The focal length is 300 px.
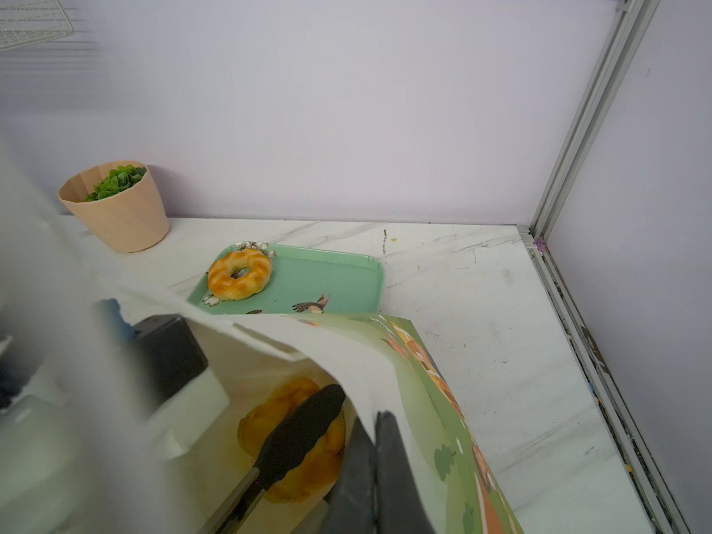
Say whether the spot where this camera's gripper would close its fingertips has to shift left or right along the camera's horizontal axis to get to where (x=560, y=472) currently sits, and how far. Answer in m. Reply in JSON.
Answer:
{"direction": "right", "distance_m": 0.225}

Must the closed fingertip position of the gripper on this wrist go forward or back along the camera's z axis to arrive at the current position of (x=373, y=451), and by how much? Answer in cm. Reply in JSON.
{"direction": "back", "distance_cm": 1.7}

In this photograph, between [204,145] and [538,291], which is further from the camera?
[204,145]

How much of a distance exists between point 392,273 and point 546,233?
356 millimetres

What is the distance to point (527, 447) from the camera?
34.6 cm

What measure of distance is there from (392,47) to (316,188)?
27.6 cm

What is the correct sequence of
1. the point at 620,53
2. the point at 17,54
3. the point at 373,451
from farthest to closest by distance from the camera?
1. the point at 17,54
2. the point at 620,53
3. the point at 373,451

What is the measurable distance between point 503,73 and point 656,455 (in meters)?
0.541

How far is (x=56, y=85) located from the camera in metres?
0.547

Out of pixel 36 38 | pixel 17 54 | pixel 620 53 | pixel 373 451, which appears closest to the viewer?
pixel 373 451

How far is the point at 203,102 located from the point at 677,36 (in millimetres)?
689

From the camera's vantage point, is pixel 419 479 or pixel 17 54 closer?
pixel 419 479

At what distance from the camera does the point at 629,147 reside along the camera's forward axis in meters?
0.403

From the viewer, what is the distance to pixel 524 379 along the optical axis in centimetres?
39.8

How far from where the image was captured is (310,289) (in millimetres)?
517

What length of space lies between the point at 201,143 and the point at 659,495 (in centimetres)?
83.9

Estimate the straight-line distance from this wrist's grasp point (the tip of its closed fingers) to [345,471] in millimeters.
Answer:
24

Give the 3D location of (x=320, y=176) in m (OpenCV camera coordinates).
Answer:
(-0.070, -0.173, 0.607)

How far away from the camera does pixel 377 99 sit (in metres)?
0.503

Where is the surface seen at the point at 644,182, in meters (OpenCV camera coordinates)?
(0.392, -0.108, 0.381)

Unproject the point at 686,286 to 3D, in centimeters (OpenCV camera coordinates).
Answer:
(38.3, 2.1, 32.5)

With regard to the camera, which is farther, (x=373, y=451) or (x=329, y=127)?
(x=329, y=127)

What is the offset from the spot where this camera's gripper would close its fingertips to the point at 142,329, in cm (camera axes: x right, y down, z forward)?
(-8.5, -2.6, 2.3)

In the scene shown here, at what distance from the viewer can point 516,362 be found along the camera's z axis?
0.415 meters

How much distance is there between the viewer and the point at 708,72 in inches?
11.76

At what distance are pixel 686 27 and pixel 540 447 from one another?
1.610 feet

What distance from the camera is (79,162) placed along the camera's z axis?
0.645m
